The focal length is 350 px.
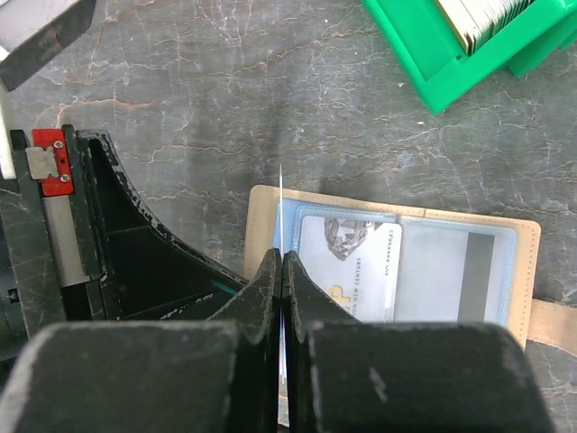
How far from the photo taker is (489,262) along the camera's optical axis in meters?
0.193

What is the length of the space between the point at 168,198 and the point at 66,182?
13.6 centimetres

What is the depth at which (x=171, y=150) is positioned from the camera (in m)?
0.244

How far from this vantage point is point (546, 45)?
0.492 feet

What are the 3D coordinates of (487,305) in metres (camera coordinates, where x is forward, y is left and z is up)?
(0.192, -0.110, -0.048)

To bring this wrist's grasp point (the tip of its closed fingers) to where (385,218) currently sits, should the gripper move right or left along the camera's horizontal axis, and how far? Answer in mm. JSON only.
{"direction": "right", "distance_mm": 58}

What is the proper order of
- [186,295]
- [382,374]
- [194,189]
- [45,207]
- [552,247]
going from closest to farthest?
[382,374], [45,207], [186,295], [552,247], [194,189]

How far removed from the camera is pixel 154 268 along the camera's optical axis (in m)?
0.146

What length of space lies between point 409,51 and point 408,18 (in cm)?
1.5

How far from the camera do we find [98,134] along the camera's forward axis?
0.395 feet

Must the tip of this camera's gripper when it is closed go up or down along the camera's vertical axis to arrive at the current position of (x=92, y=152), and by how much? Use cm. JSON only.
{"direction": "up", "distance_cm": 4.0}

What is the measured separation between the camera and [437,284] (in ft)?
0.643

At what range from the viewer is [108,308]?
122 mm

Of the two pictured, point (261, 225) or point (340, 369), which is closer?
point (340, 369)

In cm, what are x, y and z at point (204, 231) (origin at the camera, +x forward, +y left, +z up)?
(23.6, 5.5, -0.9)

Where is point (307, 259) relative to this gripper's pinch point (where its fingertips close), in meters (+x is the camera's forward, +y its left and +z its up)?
(0.054, -0.014, -0.006)

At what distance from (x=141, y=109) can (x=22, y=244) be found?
175 millimetres

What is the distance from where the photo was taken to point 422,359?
0.032m

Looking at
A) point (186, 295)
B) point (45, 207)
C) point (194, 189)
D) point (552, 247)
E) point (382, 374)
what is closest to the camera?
point (382, 374)

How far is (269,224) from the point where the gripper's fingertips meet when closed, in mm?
77

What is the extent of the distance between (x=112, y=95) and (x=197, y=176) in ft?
0.310

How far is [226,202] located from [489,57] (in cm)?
16.2

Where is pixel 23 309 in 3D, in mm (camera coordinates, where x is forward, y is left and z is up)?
(103, 77, -27)

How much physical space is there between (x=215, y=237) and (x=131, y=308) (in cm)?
9.6

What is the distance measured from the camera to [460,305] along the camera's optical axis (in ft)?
0.641

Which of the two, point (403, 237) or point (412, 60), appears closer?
point (412, 60)

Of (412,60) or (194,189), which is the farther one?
(194,189)
